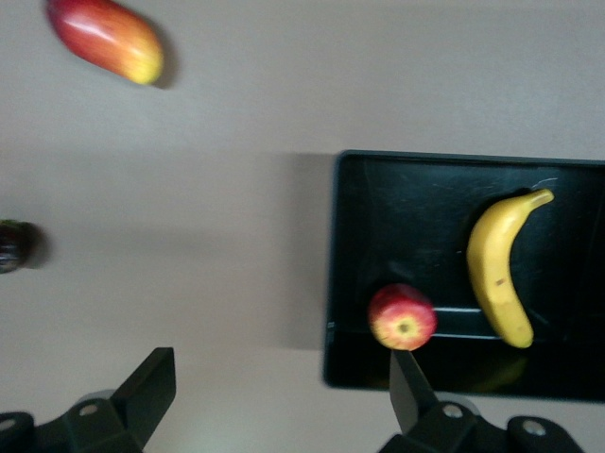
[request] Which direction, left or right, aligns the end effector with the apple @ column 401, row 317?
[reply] right
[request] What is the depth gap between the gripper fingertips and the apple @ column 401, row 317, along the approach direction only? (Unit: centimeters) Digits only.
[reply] 22.4
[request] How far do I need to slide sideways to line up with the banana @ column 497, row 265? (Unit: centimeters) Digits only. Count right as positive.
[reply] +22.0
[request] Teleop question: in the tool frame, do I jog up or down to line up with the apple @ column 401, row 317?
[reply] down
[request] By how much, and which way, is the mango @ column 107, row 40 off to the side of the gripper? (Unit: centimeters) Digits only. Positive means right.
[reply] -17.9
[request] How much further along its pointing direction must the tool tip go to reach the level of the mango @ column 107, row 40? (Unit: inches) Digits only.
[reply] 8.0
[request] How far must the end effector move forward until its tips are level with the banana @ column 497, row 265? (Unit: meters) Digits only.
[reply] 0.235
